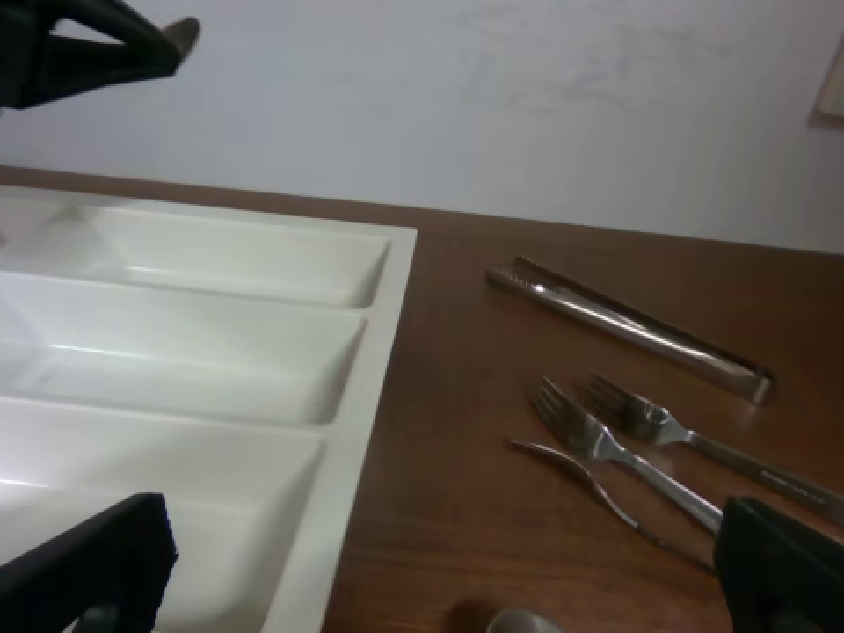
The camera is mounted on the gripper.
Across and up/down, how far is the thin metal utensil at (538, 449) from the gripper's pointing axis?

right by 5.6 cm; down by 13.4 cm

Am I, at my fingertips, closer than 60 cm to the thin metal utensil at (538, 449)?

yes

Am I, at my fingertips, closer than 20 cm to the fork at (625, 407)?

no

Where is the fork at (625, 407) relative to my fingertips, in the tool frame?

right by 11.4 cm; down by 12.8 cm; forward by 22.7 cm

